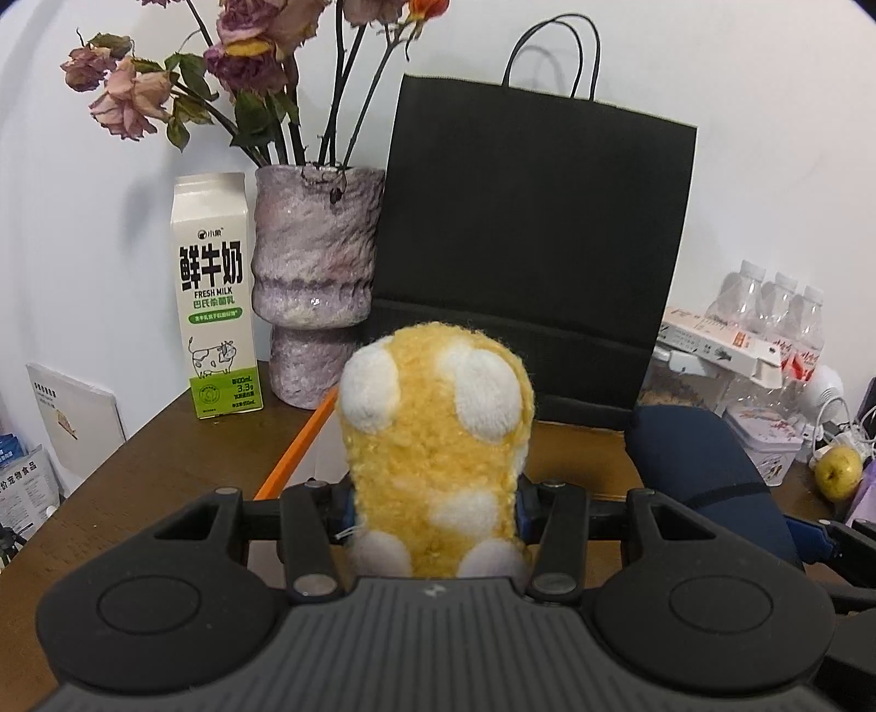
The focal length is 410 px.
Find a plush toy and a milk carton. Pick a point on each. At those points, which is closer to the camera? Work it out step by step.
Plush toy: pixel (433, 401), depth ≈ 10.1 cm
Milk carton: pixel (208, 216), depth ≈ 30.0 cm
Depths: 10.1 < 30.0
Closer to the camera: plush toy
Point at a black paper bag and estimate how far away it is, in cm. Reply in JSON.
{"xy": [534, 216], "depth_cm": 31.1}
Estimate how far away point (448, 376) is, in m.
0.103
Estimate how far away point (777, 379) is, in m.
0.280
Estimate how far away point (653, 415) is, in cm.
18.5
